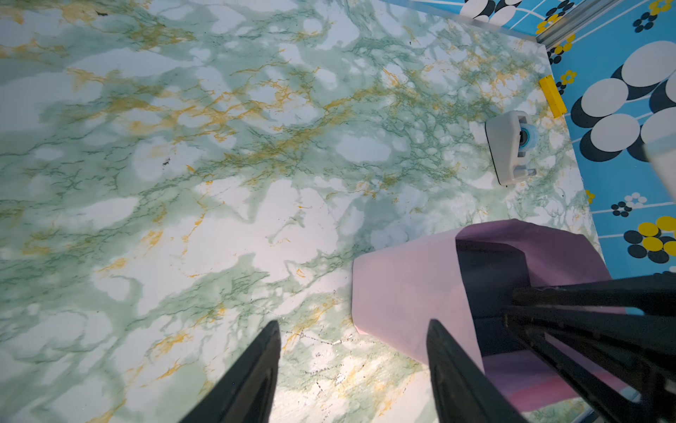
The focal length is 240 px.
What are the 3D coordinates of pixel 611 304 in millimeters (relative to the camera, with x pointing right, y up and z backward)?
(147, -56, -133)

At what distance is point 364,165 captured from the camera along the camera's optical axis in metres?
0.336

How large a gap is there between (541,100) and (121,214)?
2.528 ft

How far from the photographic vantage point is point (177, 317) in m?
0.228

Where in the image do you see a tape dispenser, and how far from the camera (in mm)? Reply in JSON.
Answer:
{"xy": [509, 147], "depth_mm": 408}

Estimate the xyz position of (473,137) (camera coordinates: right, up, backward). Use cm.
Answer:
(22.5, 10.4, -43.2)

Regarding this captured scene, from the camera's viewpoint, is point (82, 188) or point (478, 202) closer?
point (82, 188)

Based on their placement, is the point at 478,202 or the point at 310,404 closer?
the point at 310,404

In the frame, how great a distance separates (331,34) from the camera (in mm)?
354

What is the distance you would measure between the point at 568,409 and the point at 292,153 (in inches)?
23.56

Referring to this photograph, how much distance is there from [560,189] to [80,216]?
2.508ft

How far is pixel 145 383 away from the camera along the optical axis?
213 millimetres

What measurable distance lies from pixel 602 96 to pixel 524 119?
0.331 m

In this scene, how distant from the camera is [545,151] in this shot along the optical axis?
0.517 metres

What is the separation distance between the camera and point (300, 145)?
0.998 ft

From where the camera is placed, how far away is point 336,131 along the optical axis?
1.075 feet

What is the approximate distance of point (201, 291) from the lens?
238 millimetres

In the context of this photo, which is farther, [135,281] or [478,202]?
[478,202]
